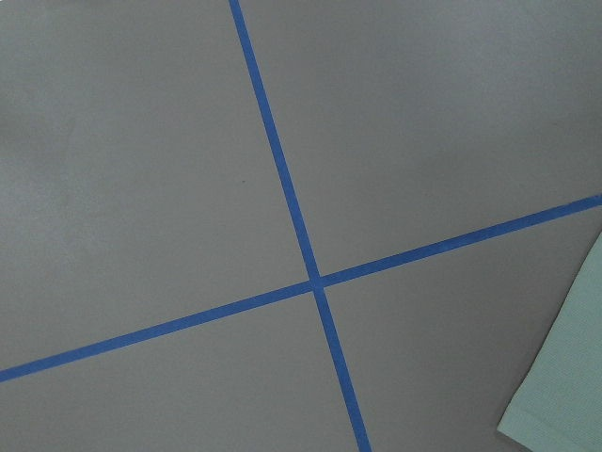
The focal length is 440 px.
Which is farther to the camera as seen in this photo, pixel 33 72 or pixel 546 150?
pixel 33 72

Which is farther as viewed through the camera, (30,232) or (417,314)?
(30,232)

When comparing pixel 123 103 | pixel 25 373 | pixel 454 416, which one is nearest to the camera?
pixel 454 416

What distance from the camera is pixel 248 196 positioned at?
413 millimetres

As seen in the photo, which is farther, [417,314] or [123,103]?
[123,103]

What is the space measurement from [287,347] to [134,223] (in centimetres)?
18.5

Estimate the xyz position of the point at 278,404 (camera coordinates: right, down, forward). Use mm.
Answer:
(-19, 151, 375)

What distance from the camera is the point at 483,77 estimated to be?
422 millimetres

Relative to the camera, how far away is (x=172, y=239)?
410mm

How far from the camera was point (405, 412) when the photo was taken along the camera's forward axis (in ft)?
1.206

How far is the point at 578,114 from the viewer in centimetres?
40.8

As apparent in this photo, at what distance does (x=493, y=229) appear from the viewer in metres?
0.393

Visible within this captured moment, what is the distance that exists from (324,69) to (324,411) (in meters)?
0.319

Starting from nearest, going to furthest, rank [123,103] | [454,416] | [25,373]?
[454,416], [25,373], [123,103]

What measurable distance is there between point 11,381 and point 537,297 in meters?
0.474

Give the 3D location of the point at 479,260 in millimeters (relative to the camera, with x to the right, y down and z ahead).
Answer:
(158, 28, 388)

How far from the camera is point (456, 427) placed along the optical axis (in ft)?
1.190

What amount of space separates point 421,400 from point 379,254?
0.128 metres

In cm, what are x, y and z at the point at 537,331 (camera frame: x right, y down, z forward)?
(20.2, 8.8, 37.4)

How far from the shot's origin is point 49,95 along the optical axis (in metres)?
0.449

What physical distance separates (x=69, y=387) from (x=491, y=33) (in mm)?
519

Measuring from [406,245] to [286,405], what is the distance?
0.175 metres

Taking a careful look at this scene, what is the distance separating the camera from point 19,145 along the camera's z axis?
17.32 inches
